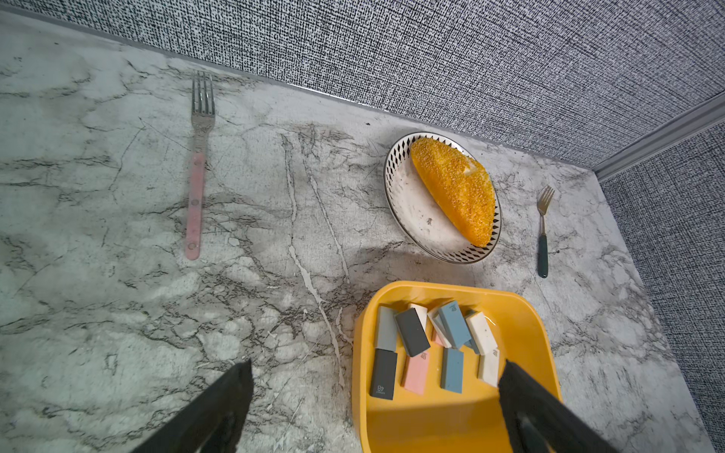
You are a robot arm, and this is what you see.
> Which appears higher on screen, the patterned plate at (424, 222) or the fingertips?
In the 2D image, the patterned plate at (424, 222) appears higher than the fingertips.
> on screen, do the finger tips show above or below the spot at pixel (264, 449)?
In the image, the finger tips are above the spot at pixel (264, 449).
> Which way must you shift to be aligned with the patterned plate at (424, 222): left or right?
Right!
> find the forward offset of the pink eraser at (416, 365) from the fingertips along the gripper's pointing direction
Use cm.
About 12.9 cm.
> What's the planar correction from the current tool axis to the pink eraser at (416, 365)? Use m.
The alignment correction needed for the pink eraser at (416, 365) in the gripper's frame is 0.052 m to the right and 0.169 m down.
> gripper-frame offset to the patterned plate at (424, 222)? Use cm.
Go 7.8 cm to the right, 6.8 cm down and 27.1 cm forward.
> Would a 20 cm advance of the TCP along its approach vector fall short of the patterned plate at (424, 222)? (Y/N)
Y
